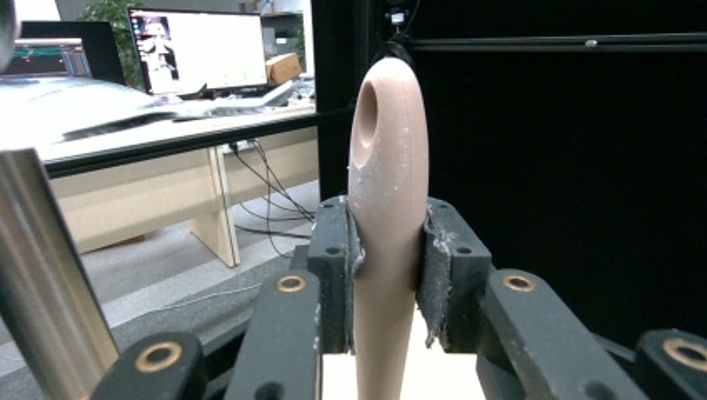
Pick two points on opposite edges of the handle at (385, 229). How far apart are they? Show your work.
Physical size ≈ 1.6 cm
Edges: (359, 229), (421, 229)
Apparent size = 421 − 359 = 62 px
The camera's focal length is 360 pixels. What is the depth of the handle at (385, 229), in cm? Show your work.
Distance from the camera = focal length × physical size ÷ apparent size = 360 × 1.6 ÷ 62 = 9.3 cm
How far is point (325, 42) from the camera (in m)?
1.330
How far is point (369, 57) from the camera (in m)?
1.324
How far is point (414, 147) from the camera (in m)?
0.089
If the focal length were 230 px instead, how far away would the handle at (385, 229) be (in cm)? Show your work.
Distance from the camera = focal length × physical size ÷ apparent size = 230 × 1.6 ÷ 62 = 5.9 cm
